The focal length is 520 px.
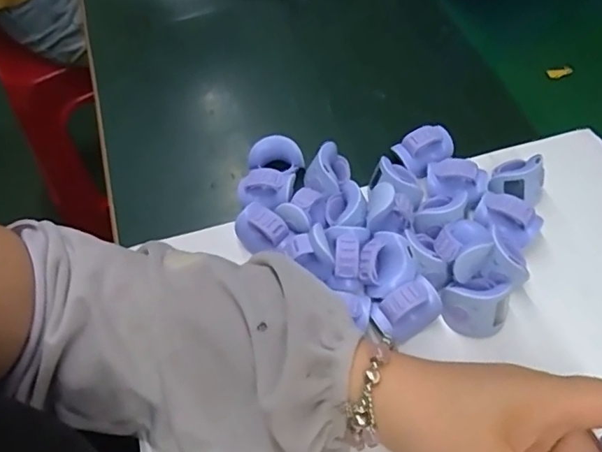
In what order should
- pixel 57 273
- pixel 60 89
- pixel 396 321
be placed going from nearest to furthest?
1. pixel 57 273
2. pixel 396 321
3. pixel 60 89

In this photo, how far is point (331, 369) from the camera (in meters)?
0.251

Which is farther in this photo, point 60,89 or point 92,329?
point 60,89

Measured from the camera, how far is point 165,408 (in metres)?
0.258

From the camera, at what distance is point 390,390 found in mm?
249

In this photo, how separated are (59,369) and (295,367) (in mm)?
124

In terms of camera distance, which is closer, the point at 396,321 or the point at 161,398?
the point at 161,398

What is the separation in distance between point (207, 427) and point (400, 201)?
179 millimetres

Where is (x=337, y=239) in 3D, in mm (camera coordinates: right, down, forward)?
(23, 8, 331)

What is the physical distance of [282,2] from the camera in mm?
522

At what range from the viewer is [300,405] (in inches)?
9.58

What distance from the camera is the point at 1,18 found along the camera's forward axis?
78.6 centimetres

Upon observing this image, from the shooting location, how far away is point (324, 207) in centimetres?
36.3

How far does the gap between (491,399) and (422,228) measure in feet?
0.433

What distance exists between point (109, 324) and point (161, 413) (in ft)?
0.170

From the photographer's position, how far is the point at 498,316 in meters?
0.321

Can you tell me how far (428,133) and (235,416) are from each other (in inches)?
9.32

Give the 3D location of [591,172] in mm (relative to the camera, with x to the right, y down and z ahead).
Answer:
(216, -40, 392)

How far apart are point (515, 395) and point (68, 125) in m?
0.936

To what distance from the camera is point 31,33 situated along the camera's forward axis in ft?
2.650

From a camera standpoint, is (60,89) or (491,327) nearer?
(491,327)

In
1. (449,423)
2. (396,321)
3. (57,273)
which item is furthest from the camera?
(396,321)

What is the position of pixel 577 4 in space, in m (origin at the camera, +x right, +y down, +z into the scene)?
(0.484, -0.389, 0.914)
